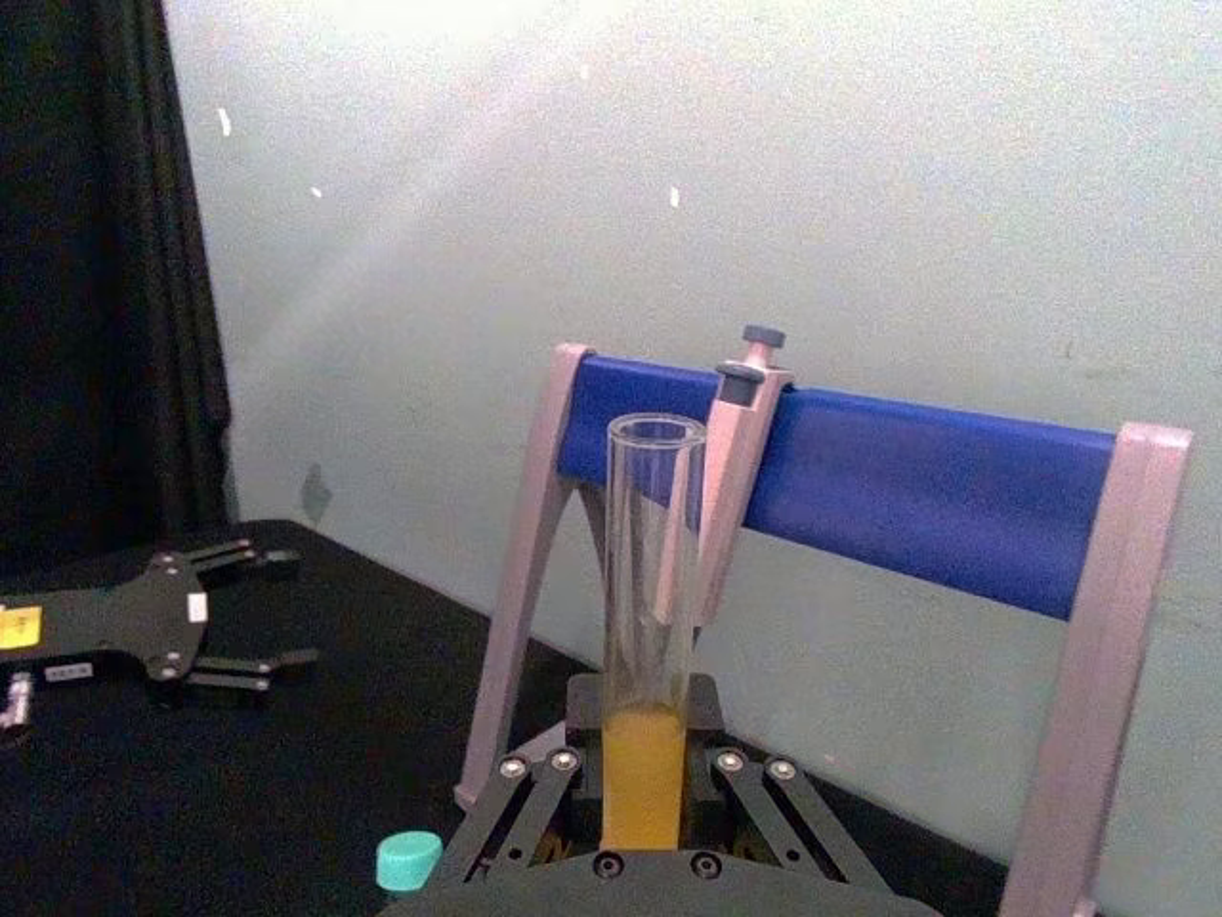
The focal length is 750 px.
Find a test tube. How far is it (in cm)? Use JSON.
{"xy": [634, 791], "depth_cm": 13.9}
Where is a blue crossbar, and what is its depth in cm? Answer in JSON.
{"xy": [965, 501], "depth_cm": 28.5}
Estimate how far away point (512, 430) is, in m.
0.624
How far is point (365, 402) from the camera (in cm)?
75.4
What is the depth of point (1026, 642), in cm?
39.2
